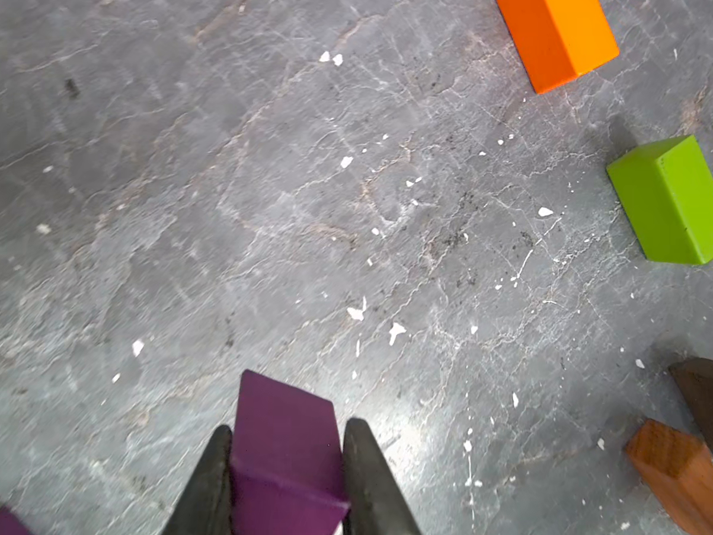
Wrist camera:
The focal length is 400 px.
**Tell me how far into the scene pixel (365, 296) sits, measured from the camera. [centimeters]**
Its depth is about 21 cm.

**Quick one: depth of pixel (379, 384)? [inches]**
I'd say 9 in.

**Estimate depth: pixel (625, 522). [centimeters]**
The camera is 27 cm from pixel (625, 522).

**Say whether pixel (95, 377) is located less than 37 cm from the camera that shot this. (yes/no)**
yes

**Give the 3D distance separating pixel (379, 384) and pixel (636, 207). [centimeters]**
~18 cm

